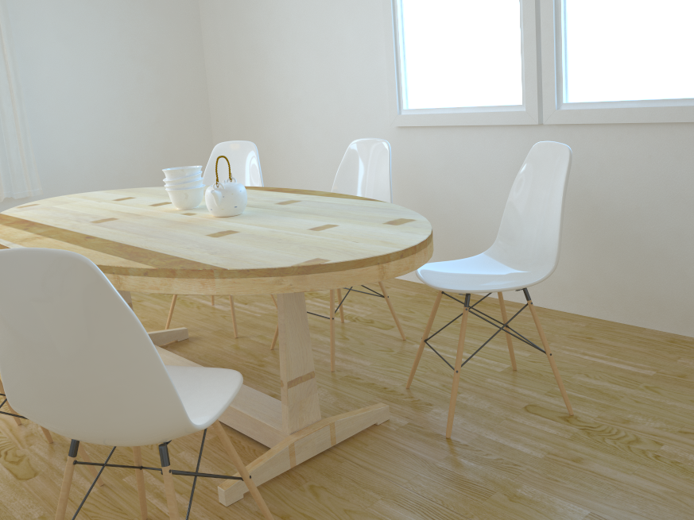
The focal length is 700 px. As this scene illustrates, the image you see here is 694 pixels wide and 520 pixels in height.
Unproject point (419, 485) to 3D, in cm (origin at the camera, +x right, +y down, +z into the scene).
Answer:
(21, 64, 208)

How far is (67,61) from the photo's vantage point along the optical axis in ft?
14.6

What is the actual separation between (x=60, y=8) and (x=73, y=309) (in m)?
3.77

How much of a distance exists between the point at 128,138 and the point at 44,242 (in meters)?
2.77

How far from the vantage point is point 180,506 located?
205cm

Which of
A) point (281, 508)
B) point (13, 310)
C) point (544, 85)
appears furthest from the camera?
point (544, 85)

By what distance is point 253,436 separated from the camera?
2371 mm

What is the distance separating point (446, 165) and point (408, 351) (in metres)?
1.14

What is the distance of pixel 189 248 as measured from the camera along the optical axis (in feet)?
6.49

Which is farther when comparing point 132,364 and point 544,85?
point 544,85

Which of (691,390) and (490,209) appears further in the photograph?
(490,209)

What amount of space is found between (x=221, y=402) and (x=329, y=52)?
302 centimetres

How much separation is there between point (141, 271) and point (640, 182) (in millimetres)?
2173

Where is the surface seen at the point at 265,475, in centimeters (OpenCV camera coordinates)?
(-24, 63, 212)

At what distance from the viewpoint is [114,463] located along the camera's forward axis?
231cm

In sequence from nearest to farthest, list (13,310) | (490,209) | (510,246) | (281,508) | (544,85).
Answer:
(13,310) → (281,508) → (510,246) → (544,85) → (490,209)

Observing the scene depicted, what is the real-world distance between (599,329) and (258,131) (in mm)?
2694

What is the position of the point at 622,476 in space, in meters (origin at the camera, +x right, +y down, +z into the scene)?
(0.78, 0.61, 2.06)

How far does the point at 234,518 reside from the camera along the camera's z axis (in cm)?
198

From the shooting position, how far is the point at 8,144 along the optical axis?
13.8 feet

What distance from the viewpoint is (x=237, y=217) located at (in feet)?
7.91

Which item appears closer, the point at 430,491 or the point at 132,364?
the point at 132,364

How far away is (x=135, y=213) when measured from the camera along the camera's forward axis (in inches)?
104
